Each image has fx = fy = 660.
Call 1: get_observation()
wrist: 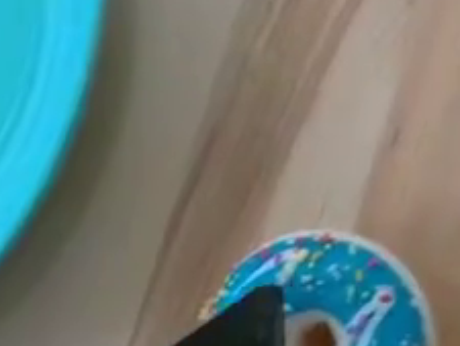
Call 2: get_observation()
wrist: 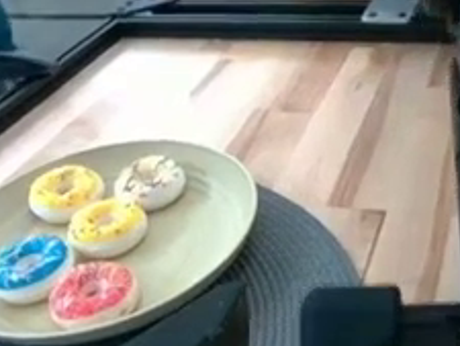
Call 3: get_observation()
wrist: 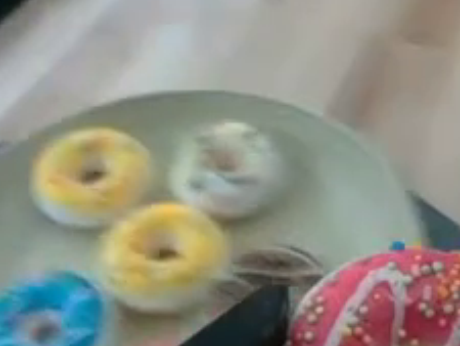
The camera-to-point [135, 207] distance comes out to 0.30 m.
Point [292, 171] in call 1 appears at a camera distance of 0.16 m.
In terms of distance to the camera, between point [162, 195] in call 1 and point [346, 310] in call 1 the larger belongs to point [162, 195] in call 1.
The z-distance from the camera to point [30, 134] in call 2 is 0.63 m.
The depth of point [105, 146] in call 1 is 0.17 m.
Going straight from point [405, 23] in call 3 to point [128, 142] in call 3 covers 0.19 m.
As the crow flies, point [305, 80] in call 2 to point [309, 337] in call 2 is 0.42 m.
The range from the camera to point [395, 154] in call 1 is 0.15 m.
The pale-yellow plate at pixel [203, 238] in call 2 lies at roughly 0.44 m from the camera.
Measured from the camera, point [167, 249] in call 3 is 0.27 m away.
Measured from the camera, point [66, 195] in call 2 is 0.48 m away.
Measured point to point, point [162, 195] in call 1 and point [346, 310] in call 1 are 0.06 m apart.
